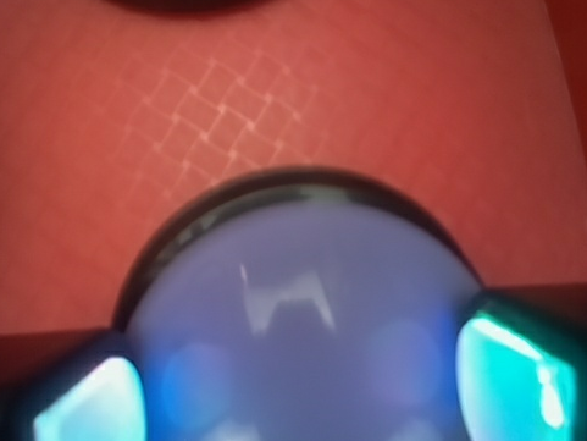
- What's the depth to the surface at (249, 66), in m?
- 0.098 m
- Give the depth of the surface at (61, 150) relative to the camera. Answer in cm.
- 9.4 cm
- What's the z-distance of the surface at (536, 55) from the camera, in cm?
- 10.5 cm
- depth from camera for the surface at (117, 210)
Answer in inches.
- 3.8 in
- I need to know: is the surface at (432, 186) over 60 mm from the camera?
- yes
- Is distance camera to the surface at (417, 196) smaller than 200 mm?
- yes
